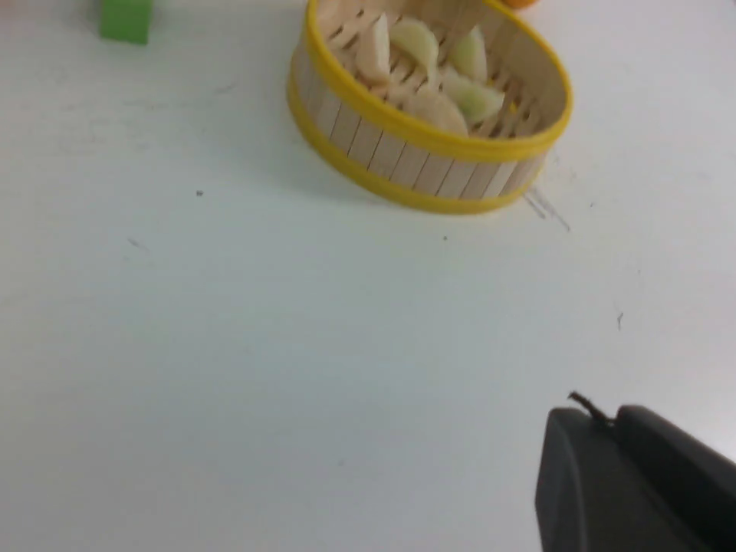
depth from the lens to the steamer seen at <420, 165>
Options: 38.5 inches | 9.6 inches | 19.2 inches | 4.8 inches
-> 19.2 inches
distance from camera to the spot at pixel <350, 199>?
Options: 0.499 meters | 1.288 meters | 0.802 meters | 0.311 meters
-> 0.499 meters
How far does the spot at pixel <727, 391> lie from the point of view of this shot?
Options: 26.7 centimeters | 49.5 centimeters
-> 49.5 centimeters
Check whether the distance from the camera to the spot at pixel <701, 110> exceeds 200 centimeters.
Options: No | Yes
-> No
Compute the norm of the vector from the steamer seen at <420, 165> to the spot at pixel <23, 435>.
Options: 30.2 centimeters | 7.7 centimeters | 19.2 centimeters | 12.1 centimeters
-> 30.2 centimeters
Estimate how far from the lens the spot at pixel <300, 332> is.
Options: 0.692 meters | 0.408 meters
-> 0.408 meters
